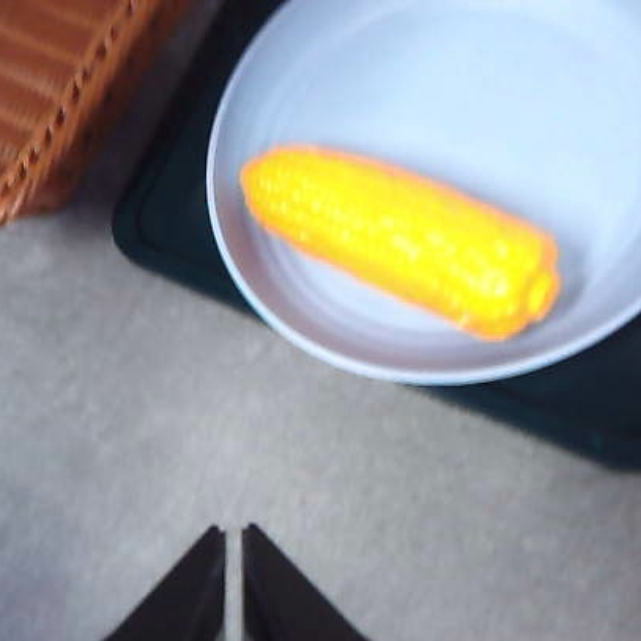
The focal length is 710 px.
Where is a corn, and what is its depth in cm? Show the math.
Pixel: (399, 240)
Opposite edges: (253, 161), (551, 304)
Apparent size = √((551 - 253)² + (304 - 161)²) = 331 px
True size ≈ 13.0 cm
Distance = focal length × true size / apparent size = 710 × 13.0 / 331 = 27.9 cm
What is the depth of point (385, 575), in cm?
27.8
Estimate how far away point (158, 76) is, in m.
0.371
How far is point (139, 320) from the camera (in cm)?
34.1
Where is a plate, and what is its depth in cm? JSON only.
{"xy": [470, 79], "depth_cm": 30.8}
